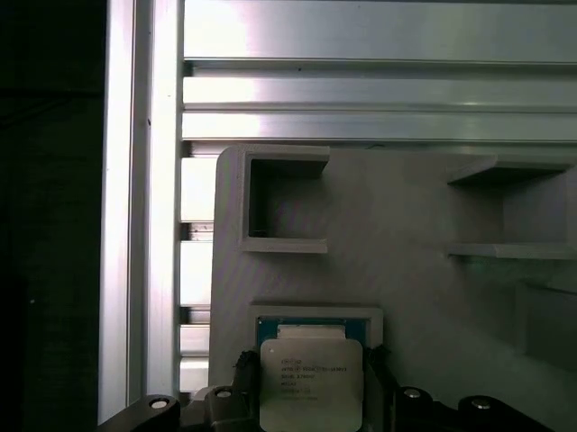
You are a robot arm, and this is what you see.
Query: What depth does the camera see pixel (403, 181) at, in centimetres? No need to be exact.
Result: About 17 centimetres from the camera.
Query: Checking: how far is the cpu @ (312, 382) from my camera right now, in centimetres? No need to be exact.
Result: Depth: 15 centimetres.
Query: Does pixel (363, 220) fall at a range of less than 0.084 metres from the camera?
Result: No.
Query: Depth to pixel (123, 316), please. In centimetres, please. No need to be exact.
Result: Somewhere near 17 centimetres.
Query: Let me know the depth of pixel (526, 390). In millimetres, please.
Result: 164 millimetres from the camera.
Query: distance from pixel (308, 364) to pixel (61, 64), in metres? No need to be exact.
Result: 1.18 metres
